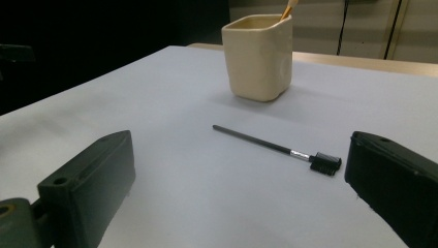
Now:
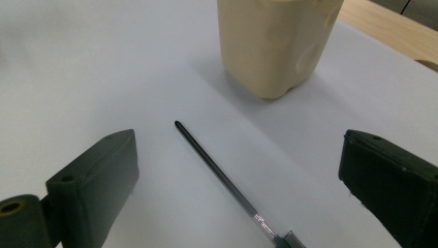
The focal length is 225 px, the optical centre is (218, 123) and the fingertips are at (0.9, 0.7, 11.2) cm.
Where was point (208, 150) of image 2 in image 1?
[242, 133]
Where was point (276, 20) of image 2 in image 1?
[263, 41]
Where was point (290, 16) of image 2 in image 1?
[270, 38]
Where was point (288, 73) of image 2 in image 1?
[277, 77]
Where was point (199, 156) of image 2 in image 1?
[238, 137]
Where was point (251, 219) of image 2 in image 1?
[288, 155]
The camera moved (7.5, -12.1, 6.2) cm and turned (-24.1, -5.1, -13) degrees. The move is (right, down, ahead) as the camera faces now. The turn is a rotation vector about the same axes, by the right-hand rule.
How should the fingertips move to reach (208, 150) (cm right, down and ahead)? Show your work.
Match in image 1: (242, 133)
Lens distortion: small
With the camera's turn undone = (242, 133) rotated by (24.1, 5.1, 13) degrees = (273, 43)
Parallax in y = 43 - 150 = -107 px
Pixels from centre = 43 - 123 = -80 px
Depth = (focal length × move down - pixels from centre × move ahead) / parallax = (225 × (-12.1) - (-80) × 6.2) / (-107) = (-2722.5 - (-496)) / (-107) = -2226.5 / (-107) = 20.8 cm
Right of the camera = (x - centre x) × depth / focal length = (208 - 218) × 20.8 / 225 = -0.9 cm
Down from the camera = (y - centre y) × depth / focal length = (150 - 123) × 20.8 / 225 = 2.5 cm
From the fingertips = (right, down, depth) - fingertips = (-0.9, 2.5, 20.8) - (0.9, 0.7, 11.2) = (-1.8, 1.8, 9.6) cm
Between the fingers? no
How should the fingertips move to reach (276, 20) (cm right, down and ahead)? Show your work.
Match in image 1: (263, 41)
Lens distortion: small
With the camera's turn undone = (263, 41) rotated by (24.1, 5.1, 13) degrees = (338, -78)
Parallax in y = -78 - 20 = -98 px
Pixels from centre = -78 - 123 = -201 px
Depth = (focal length × move down - pixels from centre × move ahead) / parallax = (225 × (-12.1) - (-201) × 6.2) / (-98) = (-2722.5 - (-1246.2)) / (-98) = -1476.3 / (-98) = 15.1 cm
Right of the camera = (x - centre x) × depth / focal length = (276 - 218) × 15.1 / 225 = 3.9 cm
Down from the camera = (y - centre y) × depth / focal length = (20 - 123) × 15.1 / 225 = -6.9 cm
From the fingertips = (right, down, depth) - fingertips = (3.9, -6.9, 15.1) - (0.9, 0.7, 11.2) = (3.0, -7.6, 3.9) cm
Between the fingers? no
